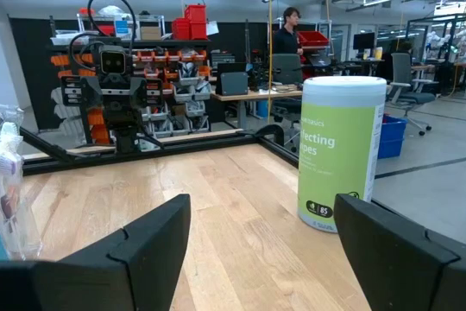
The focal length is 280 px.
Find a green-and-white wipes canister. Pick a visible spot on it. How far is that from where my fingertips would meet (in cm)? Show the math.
Where the fingertips would meet: at (260, 205), depth ≈ 10.9 cm
Green-and-white wipes canister: at (343, 99), depth ≈ 33.6 cm
Forward = object depth − fingertip depth = 33.6 − 10.9 = 22.7 cm
Right of the fingertips ≈ 12.3 cm
Down from the fingertips ≈ -8.8 cm
Total distance = √(forward² + right² + down²) = √(22.7² + 12.3² + (-8.8)²) = 27.3 cm
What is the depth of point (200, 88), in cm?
230.3
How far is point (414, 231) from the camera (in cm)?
7.2
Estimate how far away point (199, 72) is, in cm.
228.3
